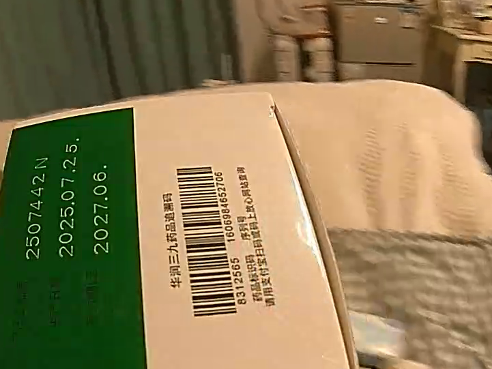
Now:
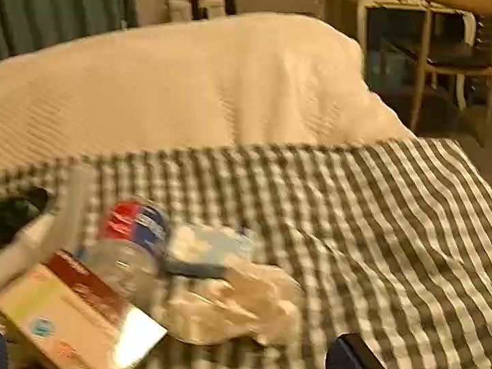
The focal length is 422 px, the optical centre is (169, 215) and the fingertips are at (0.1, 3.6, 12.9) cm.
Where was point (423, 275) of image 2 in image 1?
out of view
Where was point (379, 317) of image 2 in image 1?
out of view
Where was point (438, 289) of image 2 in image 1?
out of view
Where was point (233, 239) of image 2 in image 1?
[383, 329]
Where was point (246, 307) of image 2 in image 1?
out of view
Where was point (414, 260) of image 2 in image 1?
out of view
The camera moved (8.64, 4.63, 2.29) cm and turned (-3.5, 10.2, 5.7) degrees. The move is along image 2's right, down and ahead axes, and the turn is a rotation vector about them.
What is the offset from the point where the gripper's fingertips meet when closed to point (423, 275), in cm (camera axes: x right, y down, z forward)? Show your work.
In image 1: out of view, so can't triangulate
Depth ~ 29.1 cm
Right of the camera ~ 20.3 cm
Down from the camera ~ 4.8 cm
From the fingertips = (right, down, depth) - fingertips = (20.3, 4.8, 29.1) - (0.1, 3.6, 12.9) = (20.2, 1.2, 16.2) cm
Would the fingertips close on that exact spot? no
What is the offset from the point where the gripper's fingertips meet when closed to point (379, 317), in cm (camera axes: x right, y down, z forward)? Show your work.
In image 1: out of view, so can't triangulate
Depth ~ 26.7 cm
Right of the camera ~ 14.9 cm
Down from the camera ~ 7.2 cm
From the fingertips = (right, down, depth) - fingertips = (14.9, 7.2, 26.7) - (0.1, 3.6, 12.9) = (14.8, 3.6, 13.8) cm
Would the fingertips close on that exact spot? no
